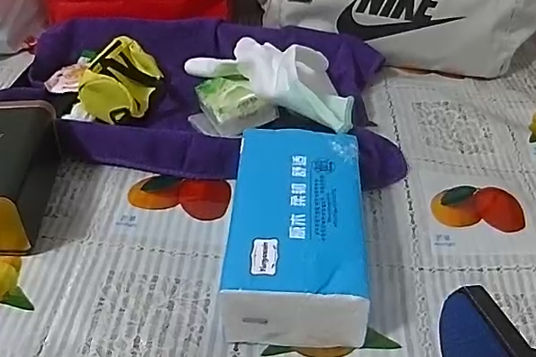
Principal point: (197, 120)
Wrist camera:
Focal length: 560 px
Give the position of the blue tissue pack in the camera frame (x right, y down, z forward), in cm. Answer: (5.0, 7.8, 31.4)
